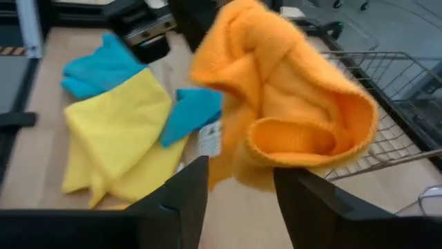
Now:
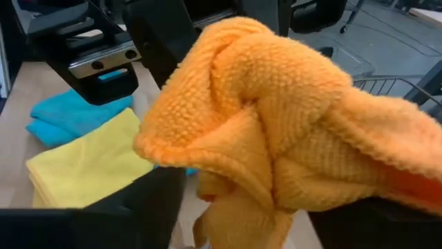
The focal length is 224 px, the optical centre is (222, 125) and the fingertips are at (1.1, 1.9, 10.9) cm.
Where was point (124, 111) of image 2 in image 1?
[142, 71]
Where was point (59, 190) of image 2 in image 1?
[91, 133]
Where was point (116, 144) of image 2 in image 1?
[135, 98]
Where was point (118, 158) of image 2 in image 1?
[137, 110]
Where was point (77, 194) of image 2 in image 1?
[105, 136]
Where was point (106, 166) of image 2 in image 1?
[127, 116]
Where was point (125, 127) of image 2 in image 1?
[143, 84]
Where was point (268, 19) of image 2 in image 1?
out of view
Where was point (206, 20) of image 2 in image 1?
out of view
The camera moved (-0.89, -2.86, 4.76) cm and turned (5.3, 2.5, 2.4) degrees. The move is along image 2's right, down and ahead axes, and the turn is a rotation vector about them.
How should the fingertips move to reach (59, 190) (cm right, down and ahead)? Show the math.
Match in image 1: (91, 133)
Lens distortion: small
With the camera's turn undone = (91, 133) rotated by (-5.3, -2.5, -2.4) degrees = (77, 160)
Disparity in y = 160 - 190 = -30 px
Pixels from centre = 160 - 125 = 35 px
Depth = (focal length × move down - pixels from centre × move ahead) / disparity = (224 × (-2.86) - 35 × 4.76) / (-30) = (-640.64 - 166.6) / (-30) = -807.24 / (-30) = 26.9 cm
Right of the camera ≈ -19.9 cm
Down from the camera ≈ 7.9 cm
From the fingertips = (right, down, depth) - fingertips = (-19.9, 7.9, 26.9) - (1.1, 1.9, 10.9) = (-21.0, 6.0, 16.0) cm
If I closed now, would that point be between the fingertips? no
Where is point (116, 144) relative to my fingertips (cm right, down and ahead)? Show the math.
Match in image 1: (135, 98)
Lens distortion: small
With the camera's turn undone = (135, 98) rotated by (-5.3, -2.5, -2.4) degrees = (123, 122)
Disparity in y = 122 - 144 = -22 px
Pixels from centre = 122 - 125 = -3 px
Depth = (focal length × move down - pixels from centre × move ahead) / disparity = (224 × (-2.86) - (-3) × 4.76) / (-22) = (-640.64 - (-14.28)) / (-22) = -626.36 / (-22) = 28.5 cm
Right of the camera = (x - centre x) × depth / focal length = (116 - 222) × 28.5 / 224 = -13.5 cm
Down from the camera = (y - centre y) × depth / focal length = (144 - 125) × 28.5 / 224 = 2.4 cm
From the fingertips = (right, down, depth) - fingertips = (-13.5, 2.4, 28.5) - (1.1, 1.9, 10.9) = (-14.6, 0.5, 17.6) cm
If I closed now, would that point be between the fingertips? no
